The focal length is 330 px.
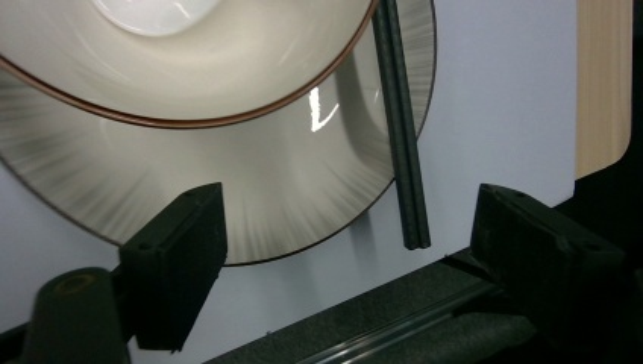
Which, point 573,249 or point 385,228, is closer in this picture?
point 573,249

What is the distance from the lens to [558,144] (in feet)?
0.750

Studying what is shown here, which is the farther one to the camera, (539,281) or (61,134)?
(61,134)

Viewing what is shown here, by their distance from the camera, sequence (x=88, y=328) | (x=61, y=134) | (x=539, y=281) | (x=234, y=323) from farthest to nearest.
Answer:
(x=234, y=323) → (x=61, y=134) → (x=539, y=281) → (x=88, y=328)

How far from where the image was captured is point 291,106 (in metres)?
0.162

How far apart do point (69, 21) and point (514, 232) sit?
0.495ft

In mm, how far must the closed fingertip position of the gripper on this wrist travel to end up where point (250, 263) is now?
58

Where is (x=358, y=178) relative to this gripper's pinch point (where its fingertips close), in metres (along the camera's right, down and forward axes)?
(0.010, -0.008, 0.054)

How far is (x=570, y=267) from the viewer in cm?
6.2

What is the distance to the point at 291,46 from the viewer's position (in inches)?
5.24

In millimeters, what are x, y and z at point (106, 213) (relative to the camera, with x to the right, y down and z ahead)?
(-82, 12, 125)

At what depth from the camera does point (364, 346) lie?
103.3 centimetres

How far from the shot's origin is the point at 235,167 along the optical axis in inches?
6.24

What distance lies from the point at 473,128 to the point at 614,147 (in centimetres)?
17.6

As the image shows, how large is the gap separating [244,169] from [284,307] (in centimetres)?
8.3

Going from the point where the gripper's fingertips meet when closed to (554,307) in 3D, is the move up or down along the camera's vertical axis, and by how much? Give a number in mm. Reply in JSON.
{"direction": "down", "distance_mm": 19}

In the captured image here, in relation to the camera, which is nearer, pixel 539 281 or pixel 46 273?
pixel 539 281

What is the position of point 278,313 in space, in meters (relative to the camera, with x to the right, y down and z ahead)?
(-0.024, 0.074, 0.186)

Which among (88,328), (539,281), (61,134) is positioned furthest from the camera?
(61,134)

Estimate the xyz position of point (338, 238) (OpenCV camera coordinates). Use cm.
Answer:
(1.0, 3.3, 18.9)

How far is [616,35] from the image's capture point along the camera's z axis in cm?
25.4

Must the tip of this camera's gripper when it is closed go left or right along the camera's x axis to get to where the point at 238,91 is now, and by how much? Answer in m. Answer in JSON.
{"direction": "left", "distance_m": 0.042}

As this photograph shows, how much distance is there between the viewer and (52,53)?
0.326ft

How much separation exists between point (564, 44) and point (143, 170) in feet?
0.865

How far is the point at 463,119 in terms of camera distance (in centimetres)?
20.1

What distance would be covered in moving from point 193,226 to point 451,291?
3.832ft

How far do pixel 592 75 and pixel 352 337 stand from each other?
37.60 inches
